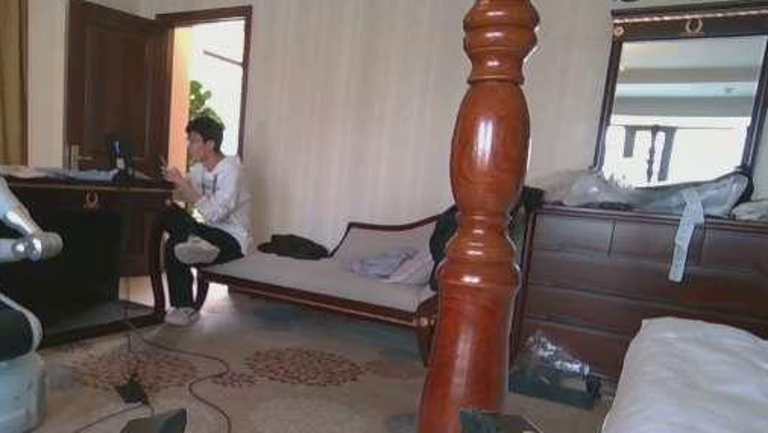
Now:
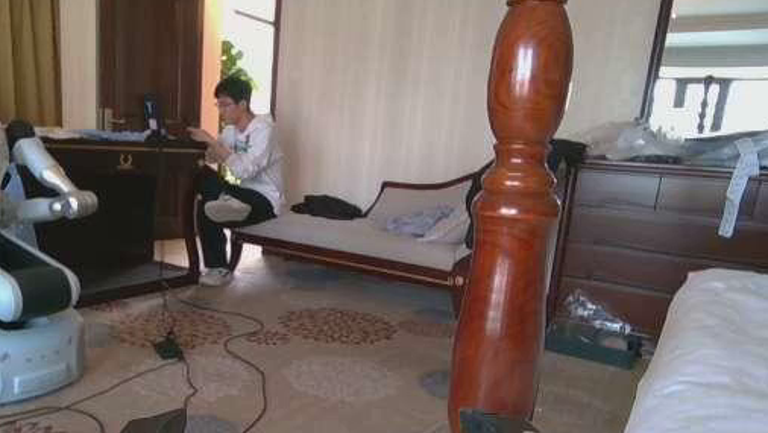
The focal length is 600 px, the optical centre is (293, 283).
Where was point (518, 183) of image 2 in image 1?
[480, 252]
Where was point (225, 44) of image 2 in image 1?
[194, 84]
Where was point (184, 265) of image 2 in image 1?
[149, 303]
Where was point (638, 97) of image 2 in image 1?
[591, 147]
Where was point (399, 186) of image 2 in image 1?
[365, 226]
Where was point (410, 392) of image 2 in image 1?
out of view
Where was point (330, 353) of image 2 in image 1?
[296, 395]
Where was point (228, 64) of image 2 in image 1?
[196, 103]
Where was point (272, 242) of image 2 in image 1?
[239, 282]
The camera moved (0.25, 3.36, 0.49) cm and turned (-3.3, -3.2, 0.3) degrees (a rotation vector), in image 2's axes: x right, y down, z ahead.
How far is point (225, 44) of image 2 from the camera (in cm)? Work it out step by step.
Match in image 1: (194, 84)
Lens distortion: small
Without the rotation = (194, 84) rotated by (3.3, 3.2, -0.3) degrees = (225, 47)
Disparity in y = 47 - 44 = 3 px, too small to triangulate
Depth by eye ≈ 502.8 cm
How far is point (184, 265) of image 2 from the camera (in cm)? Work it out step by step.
Match in image 1: (149, 303)
Lens distortion: small
Without the rotation = (149, 303) rotated by (3.3, 3.2, -0.3) degrees = (184, 269)
Disparity in y = 269 - 265 = 4 px, too small to triangulate
Depth by eye ≈ 366.0 cm
